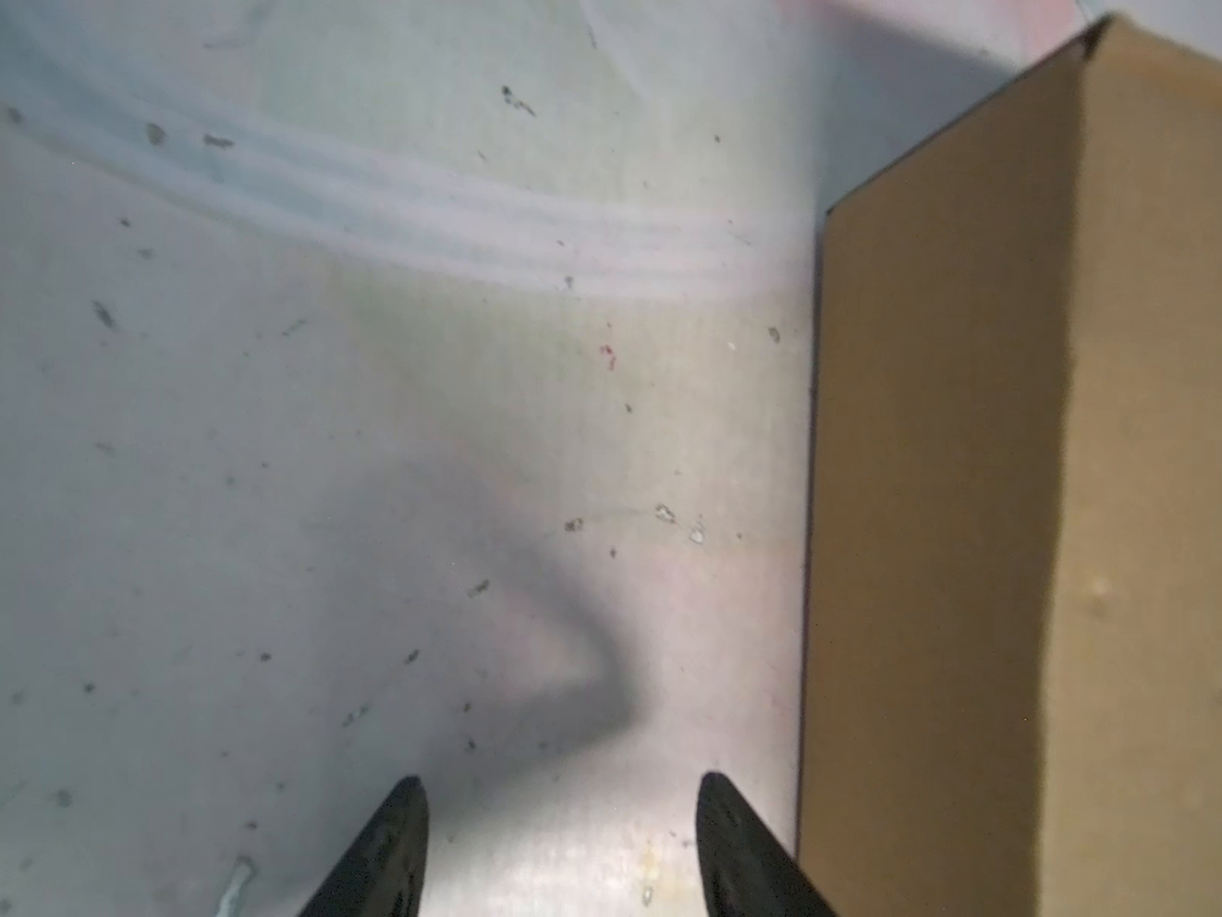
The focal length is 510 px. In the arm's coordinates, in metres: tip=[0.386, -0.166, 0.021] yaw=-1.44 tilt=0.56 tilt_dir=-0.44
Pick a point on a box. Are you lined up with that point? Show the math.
Box: at (1061, 660)
Where the gripper would land: (535, 766)
Offset right in the image ≈ 0.064 m
Offset up in the image ≈ 0.029 m
Image right, in the arm's axes = (cos(yaw), sin(yaw)) = (cos(-1.44), sin(-1.44)) = (0.130, -0.991)
Image up, in the arm's axes = (-sin(yaw), cos(yaw)) = (0.991, 0.130)
Move = offset right × image right + offset up × image up = 0.064 × (0.130, -0.991) + 0.029 × (0.991, 0.130) = (0.037, -0.060) m
Target = tip + move = (0.386, -0.166) + (0.037, -0.060) = (0.423, -0.226) m
Distance to move = √(0.037² + (-0.060)²) = 0.070 m
Lined up (within 0.02 m)? 0.070 ≥ 0.02, so no
